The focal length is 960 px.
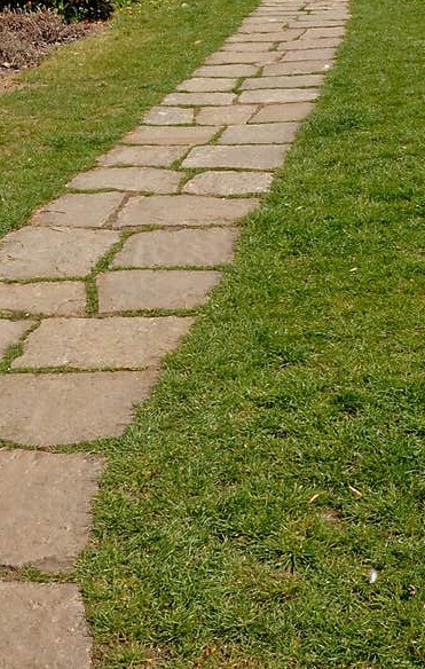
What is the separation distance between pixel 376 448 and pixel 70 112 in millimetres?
4506

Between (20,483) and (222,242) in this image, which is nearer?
(20,483)

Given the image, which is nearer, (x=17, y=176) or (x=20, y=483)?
(x=20, y=483)

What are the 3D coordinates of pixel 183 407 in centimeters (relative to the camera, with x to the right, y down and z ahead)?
(-8, 21, 305)

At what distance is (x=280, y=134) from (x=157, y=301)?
2.27 metres

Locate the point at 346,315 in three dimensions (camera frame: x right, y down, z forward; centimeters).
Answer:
(48, -7, 342)

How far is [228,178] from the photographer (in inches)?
200

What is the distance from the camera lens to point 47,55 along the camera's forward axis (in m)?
8.48

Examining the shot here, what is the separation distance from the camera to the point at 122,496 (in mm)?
2682

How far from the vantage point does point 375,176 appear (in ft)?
15.4

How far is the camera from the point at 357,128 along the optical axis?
555 cm

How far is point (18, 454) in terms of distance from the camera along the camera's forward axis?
2938mm

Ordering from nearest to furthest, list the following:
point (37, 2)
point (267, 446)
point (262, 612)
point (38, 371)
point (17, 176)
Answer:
point (262, 612) → point (267, 446) → point (38, 371) → point (17, 176) → point (37, 2)

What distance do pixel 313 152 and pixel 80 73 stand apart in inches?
125

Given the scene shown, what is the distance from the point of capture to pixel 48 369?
3.39 meters

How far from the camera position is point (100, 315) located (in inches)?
148

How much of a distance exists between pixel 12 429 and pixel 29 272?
1.27 meters

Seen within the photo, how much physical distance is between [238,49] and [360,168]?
13.2 feet

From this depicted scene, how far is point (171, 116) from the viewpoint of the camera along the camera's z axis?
6388 mm

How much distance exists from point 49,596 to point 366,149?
11.1ft

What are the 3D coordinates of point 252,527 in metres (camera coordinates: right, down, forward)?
(0.10, 0.47, 2.50)

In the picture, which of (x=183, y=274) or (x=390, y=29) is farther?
(x=390, y=29)

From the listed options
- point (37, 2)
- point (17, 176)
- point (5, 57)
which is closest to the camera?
point (17, 176)
